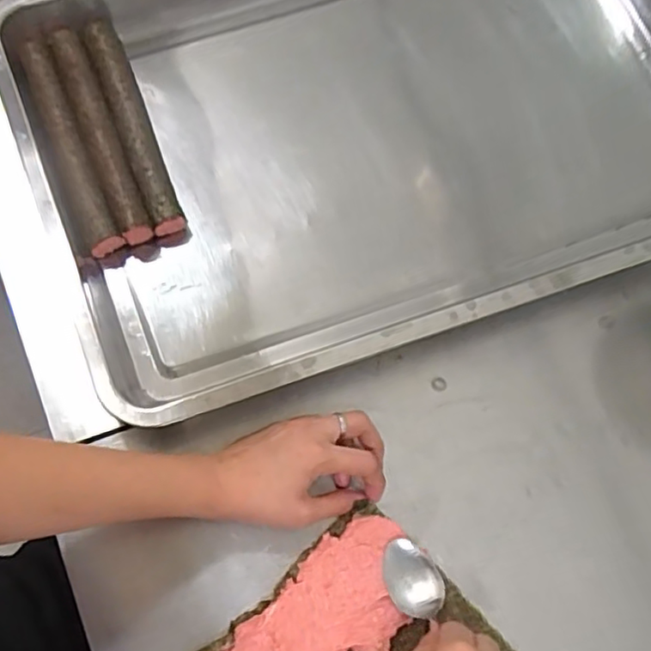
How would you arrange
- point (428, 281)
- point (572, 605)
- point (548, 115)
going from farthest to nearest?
point (548, 115) > point (428, 281) > point (572, 605)

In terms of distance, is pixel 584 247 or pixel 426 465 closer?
pixel 426 465

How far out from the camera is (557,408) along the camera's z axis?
51.4cm

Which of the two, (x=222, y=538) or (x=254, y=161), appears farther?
(x=254, y=161)

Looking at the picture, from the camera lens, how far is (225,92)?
0.579 metres

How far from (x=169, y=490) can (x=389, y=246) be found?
0.924 ft

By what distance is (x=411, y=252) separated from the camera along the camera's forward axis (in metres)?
0.553

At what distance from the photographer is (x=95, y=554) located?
41.9cm

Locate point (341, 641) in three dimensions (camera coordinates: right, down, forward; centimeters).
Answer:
(1.1, 22.3, 41.4)

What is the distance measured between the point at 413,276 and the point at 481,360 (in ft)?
0.286

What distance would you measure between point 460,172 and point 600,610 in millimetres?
367

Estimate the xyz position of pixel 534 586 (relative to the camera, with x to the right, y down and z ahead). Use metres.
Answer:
(0.152, 0.196, 0.464)

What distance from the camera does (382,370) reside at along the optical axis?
510 millimetres

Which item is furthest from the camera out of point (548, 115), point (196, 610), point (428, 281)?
point (548, 115)

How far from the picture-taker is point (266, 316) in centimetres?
51.2

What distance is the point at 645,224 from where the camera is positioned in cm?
59.6

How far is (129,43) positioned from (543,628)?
0.594 meters

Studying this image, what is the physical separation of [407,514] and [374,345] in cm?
12.9

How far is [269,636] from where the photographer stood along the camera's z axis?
0.408 m

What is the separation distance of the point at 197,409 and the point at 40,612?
289mm

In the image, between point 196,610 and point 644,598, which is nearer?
point 196,610

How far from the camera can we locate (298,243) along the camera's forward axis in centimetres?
54.6

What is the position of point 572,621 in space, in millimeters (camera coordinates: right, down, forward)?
(179, 221, 462)
